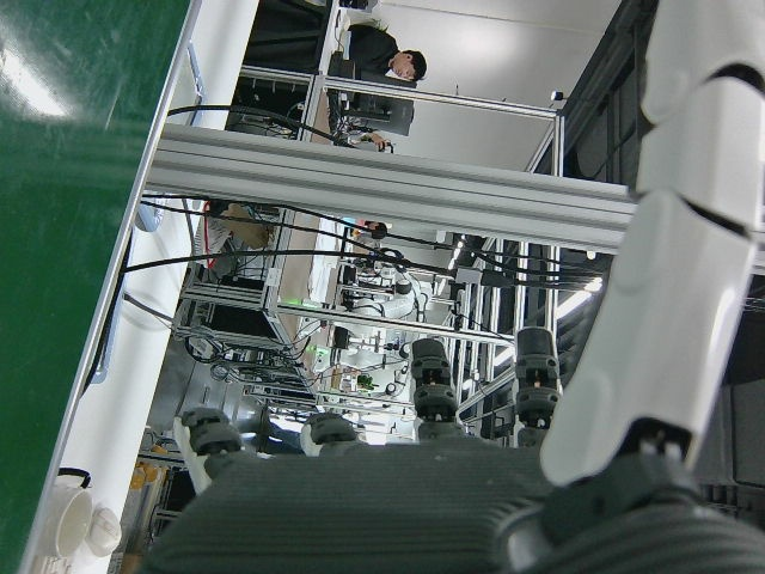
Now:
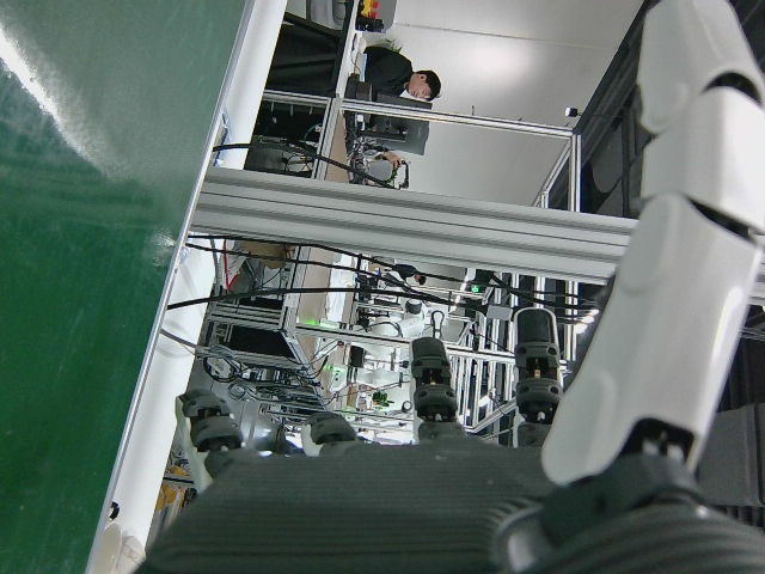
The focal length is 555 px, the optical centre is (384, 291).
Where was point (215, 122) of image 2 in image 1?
[175, 70]
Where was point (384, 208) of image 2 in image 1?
[354, 169]
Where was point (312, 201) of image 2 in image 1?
[281, 161]
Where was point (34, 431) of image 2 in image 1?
out of view
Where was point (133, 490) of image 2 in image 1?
[107, 463]
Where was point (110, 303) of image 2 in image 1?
[55, 241]
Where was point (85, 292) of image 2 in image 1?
[24, 225]
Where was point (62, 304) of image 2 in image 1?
out of view
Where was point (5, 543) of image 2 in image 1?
out of view
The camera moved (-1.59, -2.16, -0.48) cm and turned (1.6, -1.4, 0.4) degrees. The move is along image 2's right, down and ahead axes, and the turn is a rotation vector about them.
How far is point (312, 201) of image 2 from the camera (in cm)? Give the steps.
Match in image 1: (281, 161)
Lens distortion: small
With the camera's turn undone = (281, 161) rotated by (-1.6, 1.4, -0.4) degrees = (295, 178)
Shift in y = 178 − 201 = -23 px
Pixels from centre = 178 − 291 = -113 px
Depth = (focal length × move down − pixels from centre × move ahead) ÷ shift = (555 × (-2.16) − (-113) × (-0.48)) ÷ (-23) = (-1198.8 − 54.24) ÷ (-23) = -1253.04 ÷ (-23) = 54.5 cm
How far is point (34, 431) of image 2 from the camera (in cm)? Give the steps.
Match in image 1: out of view, so can't triangulate
Depth ≈ 22.6 cm
